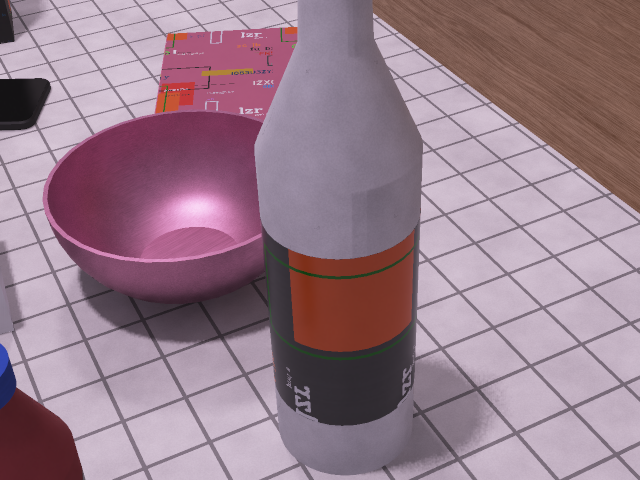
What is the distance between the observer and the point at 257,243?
579mm

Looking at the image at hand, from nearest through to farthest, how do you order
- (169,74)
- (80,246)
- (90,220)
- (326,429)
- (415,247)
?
(415,247), (326,429), (80,246), (90,220), (169,74)

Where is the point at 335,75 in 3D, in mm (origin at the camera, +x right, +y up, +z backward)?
(6, 67, -398)

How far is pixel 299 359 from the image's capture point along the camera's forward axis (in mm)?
481

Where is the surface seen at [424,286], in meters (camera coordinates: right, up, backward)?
(0.069, -0.031, -0.645)

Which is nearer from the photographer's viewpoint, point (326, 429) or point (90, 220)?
point (326, 429)

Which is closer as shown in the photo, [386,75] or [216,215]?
[386,75]

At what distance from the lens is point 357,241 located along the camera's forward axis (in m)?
0.427

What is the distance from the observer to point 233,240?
2.243 feet

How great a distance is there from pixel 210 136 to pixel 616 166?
4.433 ft

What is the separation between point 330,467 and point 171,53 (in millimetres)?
493

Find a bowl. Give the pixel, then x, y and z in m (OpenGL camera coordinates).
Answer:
(162,205), at (-0.114, 0.025, -0.704)

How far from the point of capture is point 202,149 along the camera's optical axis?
2.321ft

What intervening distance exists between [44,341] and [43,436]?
0.251m

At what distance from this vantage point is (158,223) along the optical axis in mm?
698

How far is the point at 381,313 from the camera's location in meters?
0.459

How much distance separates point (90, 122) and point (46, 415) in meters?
0.480

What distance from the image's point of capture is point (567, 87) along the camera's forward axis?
6.991ft
